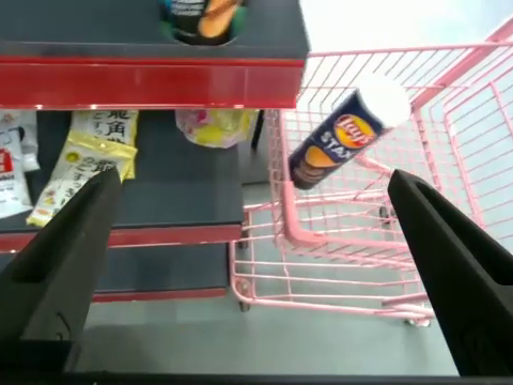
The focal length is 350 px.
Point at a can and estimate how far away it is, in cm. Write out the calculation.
Position in the image: (200, 17)
Opposite edges: (169, 22), (232, 22)
Span in pixels = 232 − 169 = 63 px
Physical span ≈ 4.2 cm
Distance from the camera = focal length × physical span / span in pixels = 350 × 4.2 / 63 = 23.3 cm
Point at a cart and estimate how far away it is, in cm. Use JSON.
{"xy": [482, 139], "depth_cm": 137.9}
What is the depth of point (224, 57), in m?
0.25
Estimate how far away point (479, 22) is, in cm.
176.0
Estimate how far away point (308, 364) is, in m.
1.03
